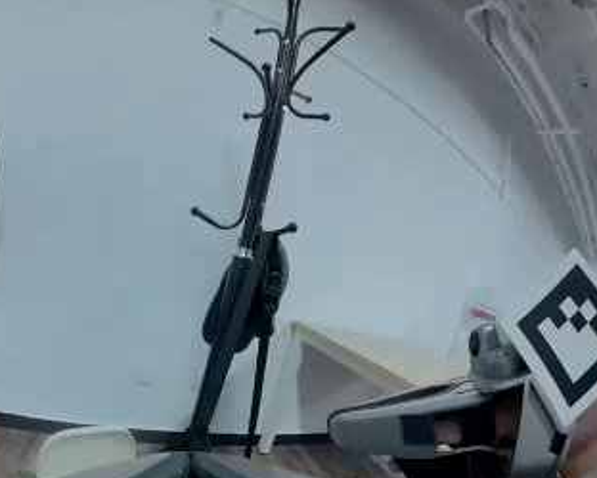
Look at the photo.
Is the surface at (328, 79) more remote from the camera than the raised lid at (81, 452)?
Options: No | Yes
Yes
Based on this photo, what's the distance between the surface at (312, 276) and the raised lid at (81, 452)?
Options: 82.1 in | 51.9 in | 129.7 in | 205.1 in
51.9 in
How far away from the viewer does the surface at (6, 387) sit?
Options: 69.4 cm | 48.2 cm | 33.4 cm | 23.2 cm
69.4 cm
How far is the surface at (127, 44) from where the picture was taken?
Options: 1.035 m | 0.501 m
1.035 m
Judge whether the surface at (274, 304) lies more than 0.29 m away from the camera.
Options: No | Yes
Yes
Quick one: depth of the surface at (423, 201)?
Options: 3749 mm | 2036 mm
2036 mm
